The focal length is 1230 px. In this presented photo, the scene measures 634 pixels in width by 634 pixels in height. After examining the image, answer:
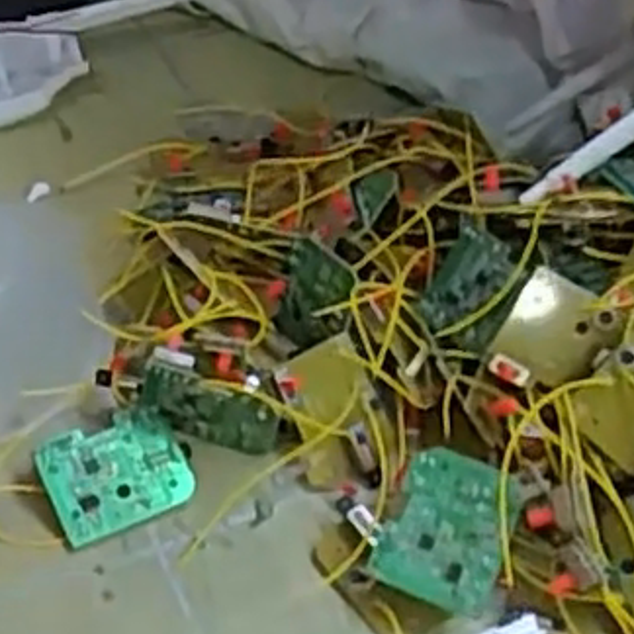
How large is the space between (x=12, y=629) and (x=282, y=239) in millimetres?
154

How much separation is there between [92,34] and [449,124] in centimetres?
19.1

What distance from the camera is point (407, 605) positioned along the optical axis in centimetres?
35.6

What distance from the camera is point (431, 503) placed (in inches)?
14.07

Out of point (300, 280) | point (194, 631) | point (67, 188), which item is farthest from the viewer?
point (67, 188)

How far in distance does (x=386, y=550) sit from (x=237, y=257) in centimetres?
12.1

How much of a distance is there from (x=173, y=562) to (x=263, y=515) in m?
0.032

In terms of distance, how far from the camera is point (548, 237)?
388 millimetres

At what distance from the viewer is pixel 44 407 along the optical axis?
0.390 m

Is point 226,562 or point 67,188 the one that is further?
point 67,188

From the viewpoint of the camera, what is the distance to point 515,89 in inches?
19.37

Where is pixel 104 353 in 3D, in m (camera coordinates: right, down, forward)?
(-0.068, 0.012, 0.394)

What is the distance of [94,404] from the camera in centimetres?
39.5

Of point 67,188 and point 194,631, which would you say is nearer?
point 194,631

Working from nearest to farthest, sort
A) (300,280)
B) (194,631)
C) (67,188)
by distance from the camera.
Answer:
1. (194,631)
2. (300,280)
3. (67,188)

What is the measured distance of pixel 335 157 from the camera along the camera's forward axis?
1.492ft

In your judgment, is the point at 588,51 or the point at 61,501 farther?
the point at 588,51

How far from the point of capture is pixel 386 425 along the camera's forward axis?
39.8 cm

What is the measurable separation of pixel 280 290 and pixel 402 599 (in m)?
0.113

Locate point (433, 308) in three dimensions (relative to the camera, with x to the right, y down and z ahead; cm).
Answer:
(3.7, -0.3, 39.7)

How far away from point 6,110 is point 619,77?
0.238 m

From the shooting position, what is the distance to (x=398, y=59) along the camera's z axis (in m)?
0.518

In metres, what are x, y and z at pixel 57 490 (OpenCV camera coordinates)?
(-0.077, 0.051, 0.365)
